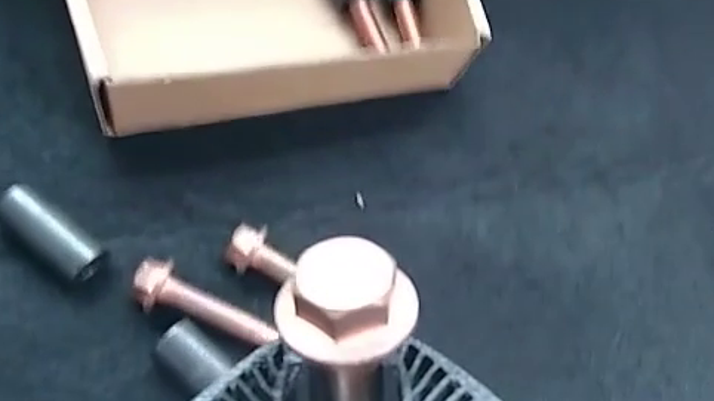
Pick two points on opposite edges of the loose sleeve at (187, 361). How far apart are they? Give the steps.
True span ≈ 1.6 cm
Endpoints: (175, 375), (208, 339)
Span in the image = √((208 - 175)² + (375 - 339)²) = 49 px
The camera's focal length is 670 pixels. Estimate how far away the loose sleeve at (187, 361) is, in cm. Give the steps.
Distance from the camera = focal length · true span / span in the image = 670 · 1.6 / 49 = 21.9 cm
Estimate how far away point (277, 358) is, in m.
0.114
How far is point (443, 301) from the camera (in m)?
0.276
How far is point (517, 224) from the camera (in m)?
0.299
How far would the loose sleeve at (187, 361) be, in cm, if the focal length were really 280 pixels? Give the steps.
Distance from the camera = focal length · true span / span in the image = 280 · 1.6 / 49 = 9.1 cm
